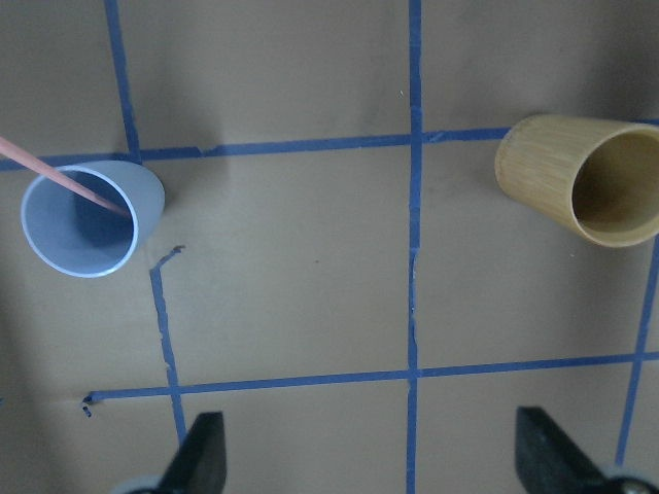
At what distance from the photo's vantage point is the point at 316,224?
0.442 meters

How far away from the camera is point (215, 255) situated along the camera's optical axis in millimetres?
448

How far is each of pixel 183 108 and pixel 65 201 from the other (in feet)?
0.396

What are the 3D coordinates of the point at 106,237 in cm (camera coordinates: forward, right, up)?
(39.7, -18.6, 0.8)

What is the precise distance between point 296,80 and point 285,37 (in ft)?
0.113

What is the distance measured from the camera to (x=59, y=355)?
0.475 metres

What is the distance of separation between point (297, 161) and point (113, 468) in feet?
1.283

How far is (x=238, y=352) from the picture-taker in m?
0.481

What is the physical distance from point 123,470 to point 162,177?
0.330m

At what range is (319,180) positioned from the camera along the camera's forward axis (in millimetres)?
430

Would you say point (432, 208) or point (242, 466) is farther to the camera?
point (242, 466)

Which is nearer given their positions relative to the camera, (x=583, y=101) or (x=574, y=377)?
(x=583, y=101)

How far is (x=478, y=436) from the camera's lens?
20.63 inches

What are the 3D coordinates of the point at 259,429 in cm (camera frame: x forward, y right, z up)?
(51.0, -7.6, -19.5)

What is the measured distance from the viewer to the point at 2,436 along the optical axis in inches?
19.79

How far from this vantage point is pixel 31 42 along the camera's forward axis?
0.386m

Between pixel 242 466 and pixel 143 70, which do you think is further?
pixel 242 466

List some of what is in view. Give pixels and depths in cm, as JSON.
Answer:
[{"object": "cup", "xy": [82, 221], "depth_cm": 38.4}]
